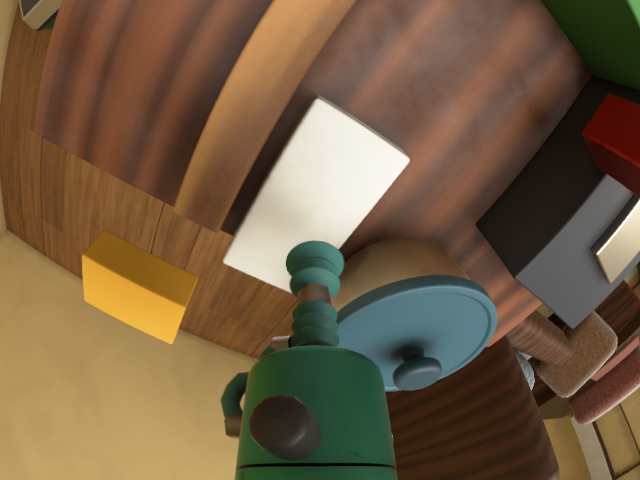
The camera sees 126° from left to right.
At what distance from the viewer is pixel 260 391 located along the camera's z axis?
62 millimetres

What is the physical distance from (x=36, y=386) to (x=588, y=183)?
1.74 metres

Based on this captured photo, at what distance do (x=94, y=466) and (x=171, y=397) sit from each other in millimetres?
562

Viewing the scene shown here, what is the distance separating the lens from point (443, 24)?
0.381ft

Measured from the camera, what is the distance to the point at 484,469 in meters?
0.38

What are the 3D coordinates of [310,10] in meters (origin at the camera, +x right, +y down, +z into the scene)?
(-0.004, -0.094, 0.093)

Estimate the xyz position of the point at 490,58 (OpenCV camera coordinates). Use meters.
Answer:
(0.098, -0.105, 0.125)

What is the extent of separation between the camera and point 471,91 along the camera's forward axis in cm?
13.8

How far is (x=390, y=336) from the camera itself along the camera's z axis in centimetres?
16.8

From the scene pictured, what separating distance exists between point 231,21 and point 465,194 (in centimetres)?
17.6

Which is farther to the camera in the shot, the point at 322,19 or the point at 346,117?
the point at 346,117

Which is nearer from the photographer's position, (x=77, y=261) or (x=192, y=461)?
(x=192, y=461)

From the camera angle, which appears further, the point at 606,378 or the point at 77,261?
the point at 77,261

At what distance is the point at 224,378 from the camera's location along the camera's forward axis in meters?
1.45

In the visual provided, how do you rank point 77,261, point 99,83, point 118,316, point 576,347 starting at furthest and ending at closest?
point 77,261
point 576,347
point 118,316
point 99,83

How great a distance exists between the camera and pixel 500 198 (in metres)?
0.17

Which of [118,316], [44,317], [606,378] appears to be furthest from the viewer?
[44,317]

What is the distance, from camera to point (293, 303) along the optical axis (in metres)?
1.37

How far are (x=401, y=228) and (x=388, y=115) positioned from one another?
7.7 cm

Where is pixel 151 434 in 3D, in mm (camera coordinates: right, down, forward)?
(-787, 908, 983)

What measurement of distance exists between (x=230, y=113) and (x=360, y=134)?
6.4 centimetres

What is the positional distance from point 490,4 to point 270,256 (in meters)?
0.21

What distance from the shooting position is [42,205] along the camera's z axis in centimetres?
100.3
